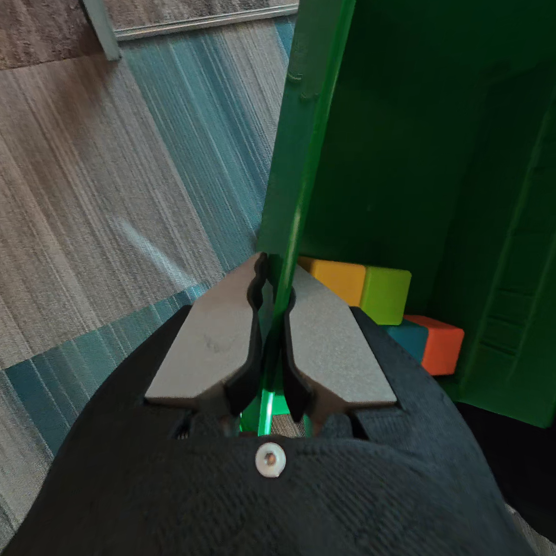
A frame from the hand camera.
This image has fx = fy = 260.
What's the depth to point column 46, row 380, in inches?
32.0
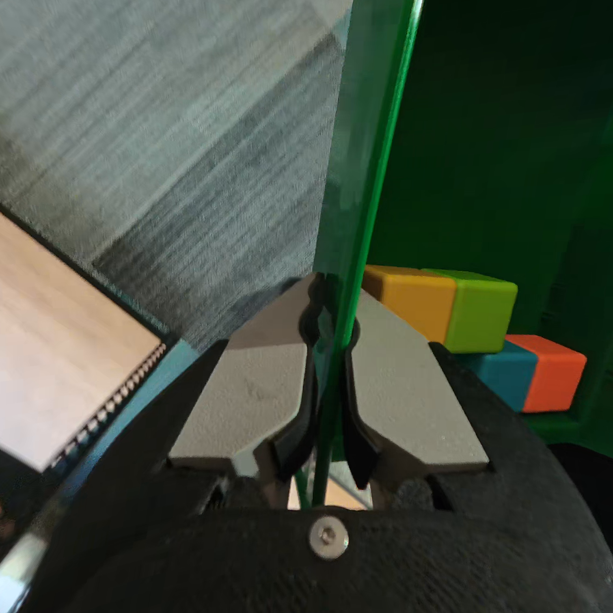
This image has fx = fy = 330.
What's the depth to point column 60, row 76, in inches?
33.5
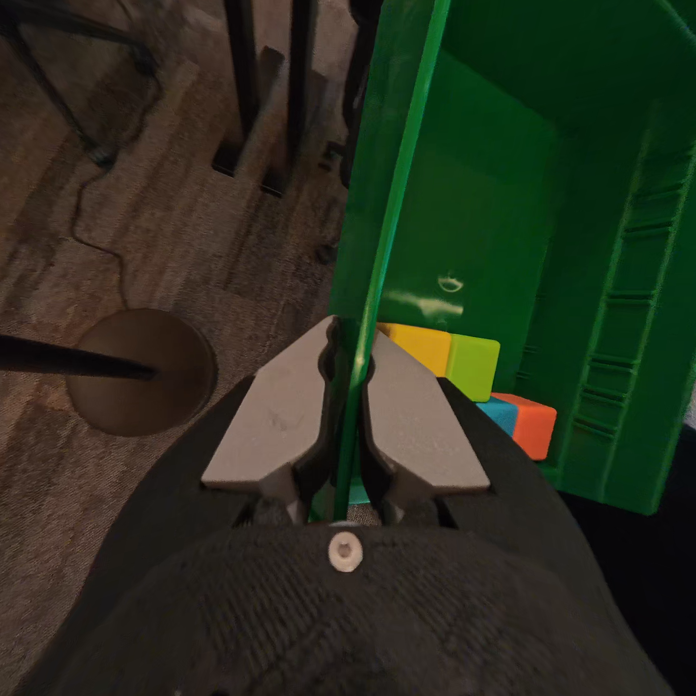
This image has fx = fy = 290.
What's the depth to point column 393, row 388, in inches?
3.6
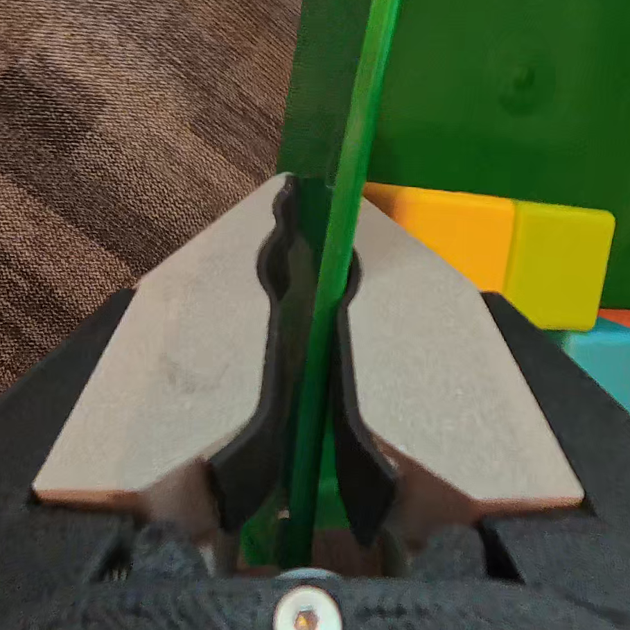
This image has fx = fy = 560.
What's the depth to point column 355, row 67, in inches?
3.8
